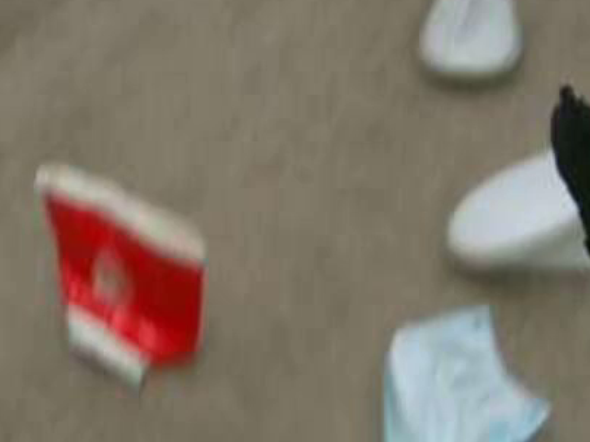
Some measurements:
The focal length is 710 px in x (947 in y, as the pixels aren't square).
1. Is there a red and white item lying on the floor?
Yes, a red and white item is on the left side of the floor.
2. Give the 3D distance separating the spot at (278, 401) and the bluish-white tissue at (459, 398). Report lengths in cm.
~12.9 centimetres
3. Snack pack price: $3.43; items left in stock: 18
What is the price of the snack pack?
It is $3.43.
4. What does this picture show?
It is a blurry view of a brownish floor with a red and white item, a pale blue crumpled item and two white rounded objects that look like shoe tips.
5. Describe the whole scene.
The camera looks down at a plain brownish-grey floor, and the image is blurry. A red and white item sits on the left, and a pale bluish-white item lies near the bottom. Two white rounded shapes that look like shoe tips are on the right, with something black at the right edge.
